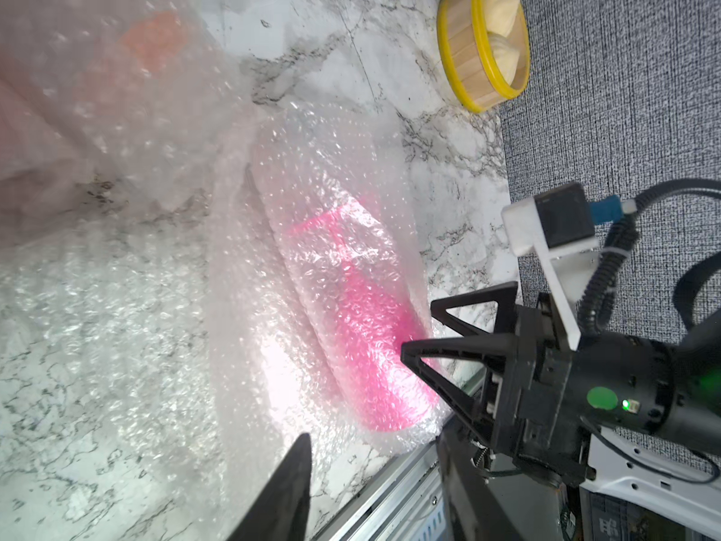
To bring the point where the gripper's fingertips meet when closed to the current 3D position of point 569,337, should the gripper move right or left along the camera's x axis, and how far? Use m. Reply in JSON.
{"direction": "right", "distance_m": 0.111}

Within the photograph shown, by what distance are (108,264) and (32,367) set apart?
2.38 inches

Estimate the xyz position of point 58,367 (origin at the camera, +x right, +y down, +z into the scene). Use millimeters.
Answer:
(-168, 51, 173)

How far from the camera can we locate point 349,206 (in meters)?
0.207

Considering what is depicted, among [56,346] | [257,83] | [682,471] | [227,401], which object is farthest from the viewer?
[682,471]

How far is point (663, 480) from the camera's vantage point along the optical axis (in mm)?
290

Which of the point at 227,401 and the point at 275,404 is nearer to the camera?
the point at 227,401

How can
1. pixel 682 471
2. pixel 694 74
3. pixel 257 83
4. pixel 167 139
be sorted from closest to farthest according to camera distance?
1. pixel 167 139
2. pixel 257 83
3. pixel 682 471
4. pixel 694 74

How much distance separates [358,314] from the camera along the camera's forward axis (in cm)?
21.6

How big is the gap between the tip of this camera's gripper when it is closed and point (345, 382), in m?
0.141

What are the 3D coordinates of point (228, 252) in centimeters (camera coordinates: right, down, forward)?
(-9.9, -1.2, 23.1)

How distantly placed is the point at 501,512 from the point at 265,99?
0.932 feet

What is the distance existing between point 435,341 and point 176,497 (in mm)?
202

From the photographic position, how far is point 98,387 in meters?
0.183

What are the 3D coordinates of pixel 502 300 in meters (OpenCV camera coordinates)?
(0.118, 0.023, 0.246)

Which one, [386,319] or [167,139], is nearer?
[167,139]

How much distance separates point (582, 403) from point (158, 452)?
0.880ft

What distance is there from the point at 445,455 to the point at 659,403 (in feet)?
0.549

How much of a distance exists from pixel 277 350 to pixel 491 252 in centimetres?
39.9

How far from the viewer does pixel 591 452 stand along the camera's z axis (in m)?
0.326

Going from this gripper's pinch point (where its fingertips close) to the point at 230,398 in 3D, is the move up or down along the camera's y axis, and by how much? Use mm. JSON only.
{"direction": "down", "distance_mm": 39}

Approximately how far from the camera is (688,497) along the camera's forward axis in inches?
10.94

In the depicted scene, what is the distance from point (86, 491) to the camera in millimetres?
178

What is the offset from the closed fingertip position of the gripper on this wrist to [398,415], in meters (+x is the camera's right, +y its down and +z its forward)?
(0.026, 0.053, 0.135)

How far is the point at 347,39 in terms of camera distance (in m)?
0.314

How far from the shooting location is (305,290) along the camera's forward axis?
0.714 ft

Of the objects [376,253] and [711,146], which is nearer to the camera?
[376,253]
